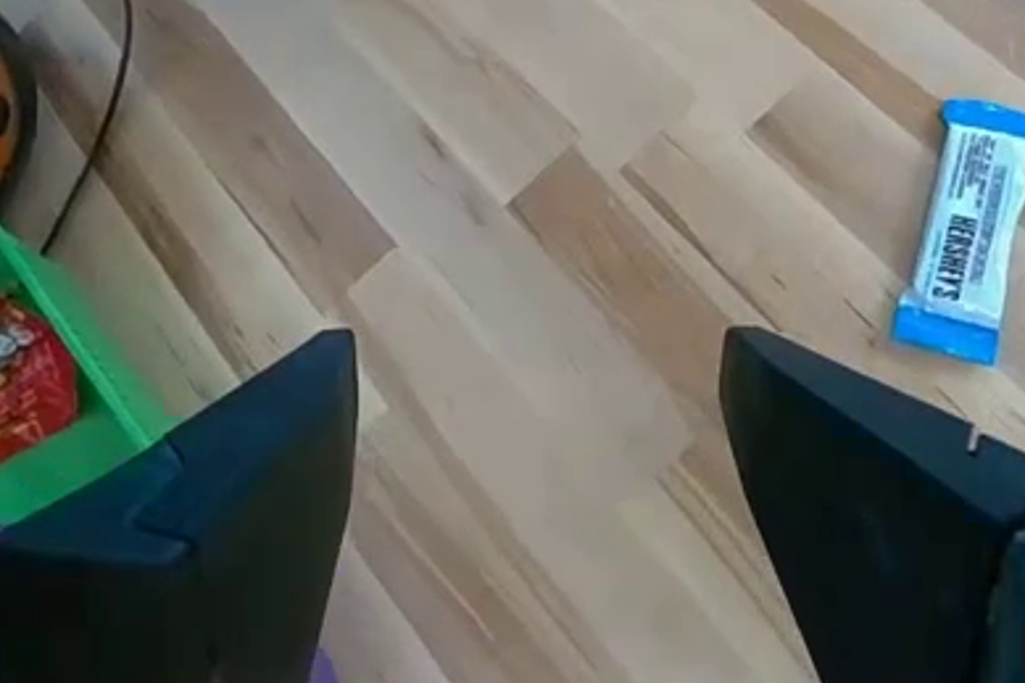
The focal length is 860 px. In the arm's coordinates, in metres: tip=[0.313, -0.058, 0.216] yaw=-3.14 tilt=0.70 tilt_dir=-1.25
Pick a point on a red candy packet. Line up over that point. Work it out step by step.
Red candy packet: at (3, 396)
Spot straight below the gripper: (656, 443)
Error right in the image ≈ -0.270 m
Error up in the image ≈ 0.020 m
Image right, in the arm's axes = (cos(yaw), sin(yaw)) = (cos(-3.14), sin(-3.14)) = (-1.000, -0.002)
Image up, in the arm's axes = (-sin(yaw), cos(yaw)) = (0.002, -1.000)
Move = error right · image right + error up · image up = -0.270 · (-1.000, -0.002) + 0.020 · (0.002, -1.000) = (0.270, -0.019) m
New position = tip + move = (0.313, -0.058) + (0.270, -0.019) = (0.583, -0.077) m
Length of the move = √(0.270² + (-0.019)²) = 0.271 m
Lined up to begin with (within 0.02 m)? 0.271 ≥ 0.02, so no
